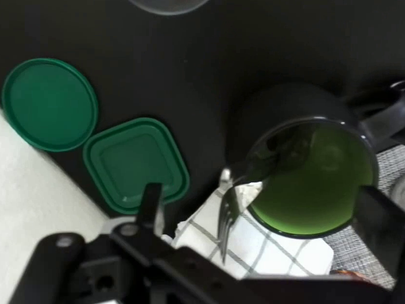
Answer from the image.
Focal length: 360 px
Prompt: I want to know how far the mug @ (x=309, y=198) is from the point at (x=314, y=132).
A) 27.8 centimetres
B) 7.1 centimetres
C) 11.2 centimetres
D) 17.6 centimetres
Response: B

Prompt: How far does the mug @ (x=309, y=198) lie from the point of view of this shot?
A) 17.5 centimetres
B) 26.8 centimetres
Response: B

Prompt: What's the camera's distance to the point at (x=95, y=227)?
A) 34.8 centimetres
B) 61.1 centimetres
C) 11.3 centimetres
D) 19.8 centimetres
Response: A

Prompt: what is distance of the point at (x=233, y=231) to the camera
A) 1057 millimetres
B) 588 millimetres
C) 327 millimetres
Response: C

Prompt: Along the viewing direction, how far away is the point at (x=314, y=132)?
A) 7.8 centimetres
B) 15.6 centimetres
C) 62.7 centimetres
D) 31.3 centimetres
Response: D

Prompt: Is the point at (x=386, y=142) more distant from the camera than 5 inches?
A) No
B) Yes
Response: B

